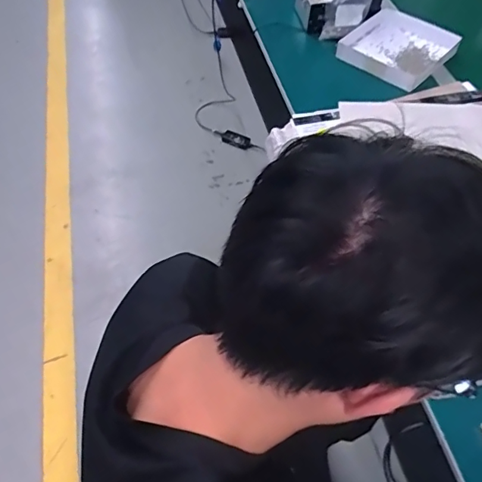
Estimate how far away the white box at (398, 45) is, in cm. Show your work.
Opposite edges: (336, 56), (461, 37)
Actual size ≈ 30.8 cm
Size in the image = √((461 - 336)² + (56 - 37)²) = 126 px
Focal length ≈ 470 px
Depth = focal length × actual size / size in the image = 470 × 30.8 / 126 = 114.9 cm
